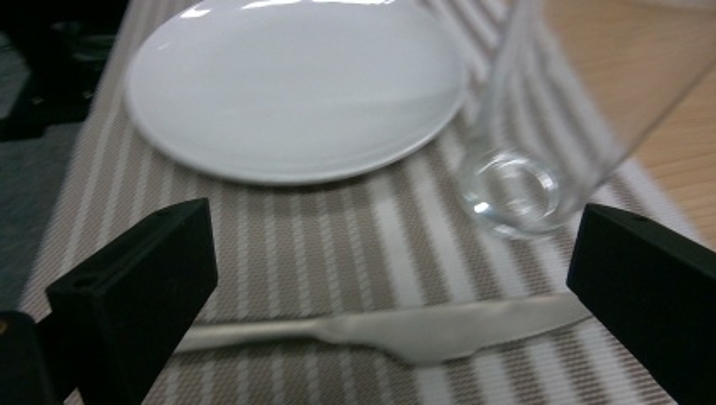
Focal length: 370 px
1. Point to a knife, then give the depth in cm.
(x=397, y=324), 14.7 cm
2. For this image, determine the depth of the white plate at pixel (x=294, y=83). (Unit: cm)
23.9 cm
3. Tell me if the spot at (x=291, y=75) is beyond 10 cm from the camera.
yes
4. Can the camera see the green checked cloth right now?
no
